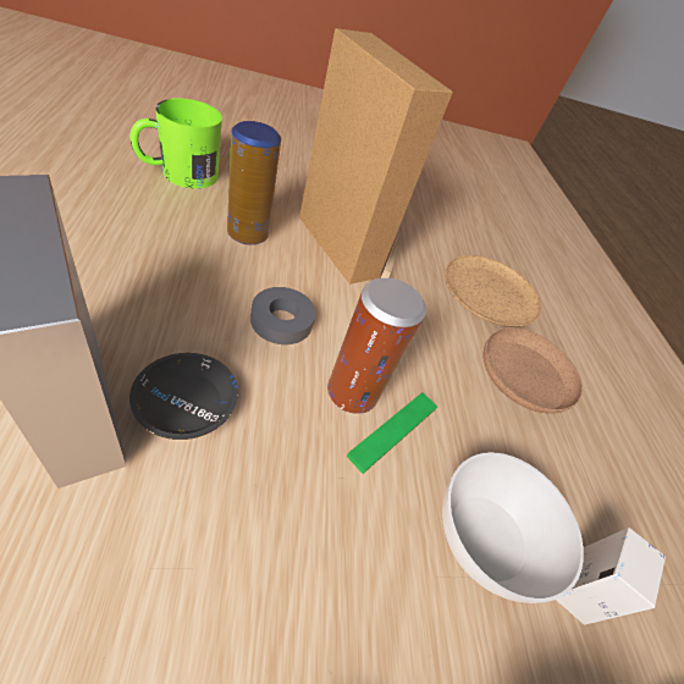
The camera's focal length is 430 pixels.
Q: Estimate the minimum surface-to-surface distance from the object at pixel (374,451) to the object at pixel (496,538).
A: 6.1 cm
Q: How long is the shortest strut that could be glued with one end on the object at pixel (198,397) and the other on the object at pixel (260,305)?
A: 6.2 cm
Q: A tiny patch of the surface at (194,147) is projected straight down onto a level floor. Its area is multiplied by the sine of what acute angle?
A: 2 degrees
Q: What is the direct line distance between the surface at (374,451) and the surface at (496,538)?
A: 12.2 cm
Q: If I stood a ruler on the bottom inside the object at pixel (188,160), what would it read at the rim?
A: 8.1 cm
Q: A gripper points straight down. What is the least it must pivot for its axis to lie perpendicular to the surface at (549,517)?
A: 67 degrees
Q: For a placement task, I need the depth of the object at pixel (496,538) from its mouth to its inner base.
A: 4.3 cm
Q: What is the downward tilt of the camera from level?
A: 47 degrees
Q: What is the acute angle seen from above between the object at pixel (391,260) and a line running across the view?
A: 73 degrees
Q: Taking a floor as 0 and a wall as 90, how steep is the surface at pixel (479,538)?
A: 0 degrees
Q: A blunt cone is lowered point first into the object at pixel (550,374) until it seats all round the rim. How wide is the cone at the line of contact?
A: 11.5 cm
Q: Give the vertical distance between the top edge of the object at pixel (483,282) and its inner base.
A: 0.9 cm
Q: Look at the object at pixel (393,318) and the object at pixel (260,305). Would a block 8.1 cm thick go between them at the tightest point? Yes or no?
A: no
